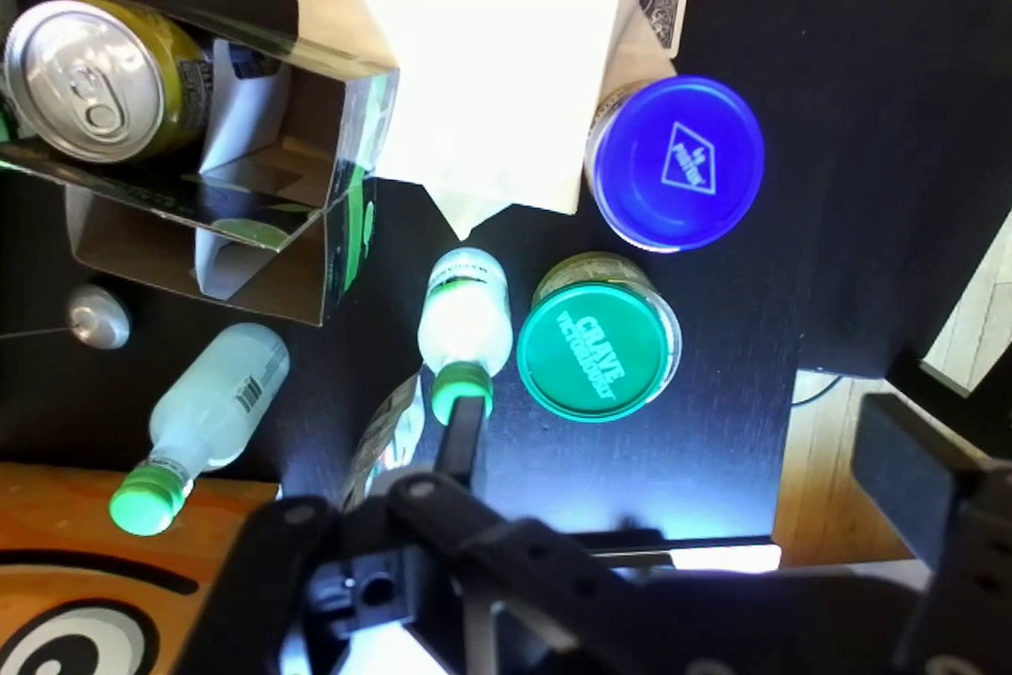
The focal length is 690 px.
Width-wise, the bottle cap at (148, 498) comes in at 27 mm.
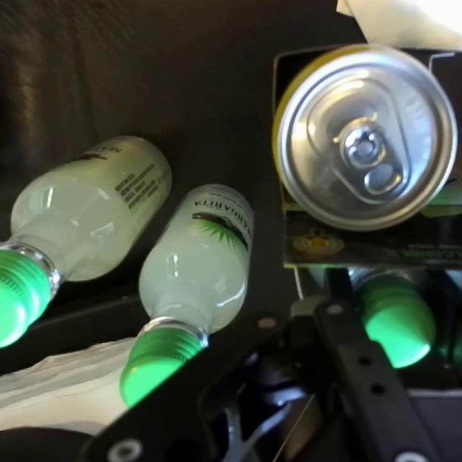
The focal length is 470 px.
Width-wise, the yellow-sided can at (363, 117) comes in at 57 mm.
